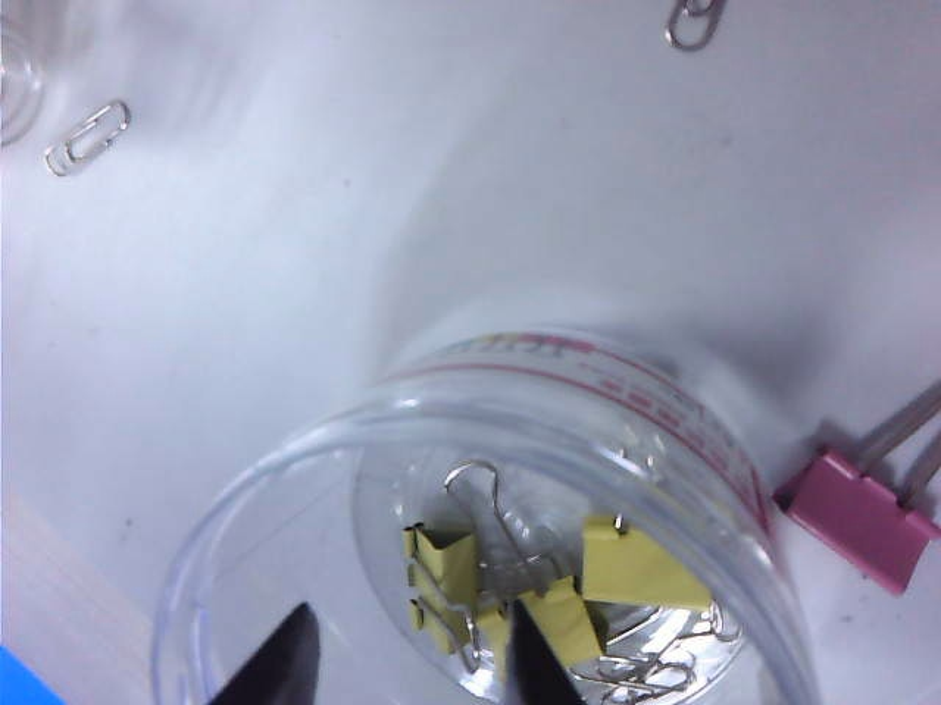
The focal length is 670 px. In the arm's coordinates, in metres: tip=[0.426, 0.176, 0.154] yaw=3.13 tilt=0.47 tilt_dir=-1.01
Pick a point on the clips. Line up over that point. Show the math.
Clips: at (565, 623)
Where the gripper would land: (513, 473)
Gap right in the image ≈ 0.013 m
Gap up in the image ≈ -0.032 m
Image right, in the arm's axes = (cos(yaw), sin(yaw)) = (cos(3.13), sin(3.13)) = (-1.000, 0.012)
Image up, in the arm's axes = (-sin(yaw), cos(yaw)) = (-0.012, -1.000)
Move = gap right * image right + gap up * image up = 0.013 * (-1.000, 0.012) + (-0.032) * (-0.012, -1.000) = (-0.013, 0.032) m
New position = tip + move = (0.426, 0.176) + (-0.013, 0.032) = (0.413, 0.208) m
Length of the move = sqrt((-0.013)^2 + 0.032^2) = 0.035 m
Lined up before the move (within 0.02 m)? 0.035 >= 0.02, so no
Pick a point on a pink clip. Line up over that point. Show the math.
Pink clip: at (866, 514)
Where the gripper would land: (513, 473)
Gap right in the image ≈ 0.070 m
Gap up in the image ≈ 0.001 m
Image right, in the arm's axes = (cos(yaw), sin(yaw)) = (cos(3.13), sin(3.13)) = (-1.000, 0.012)
Image up, in the arm's axes = (-sin(yaw), cos(yaw)) = (-0.012, -1.000)
Move = gap right * image right + gap up * image up = 0.070 * (-1.000, 0.012) + 0.001 * (-0.012, -1.000) = (-0.070, 0.000) m
New position = tip + move = (0.426, 0.176) + (-0.070, 0.000) = (0.356, 0.176) m
Length of the move = sqrt((-0.070)^2 + 0.000^2) = 0.070 m
Lined up before the move (within 0.02 m)? 0.070 >= 0.02, so no
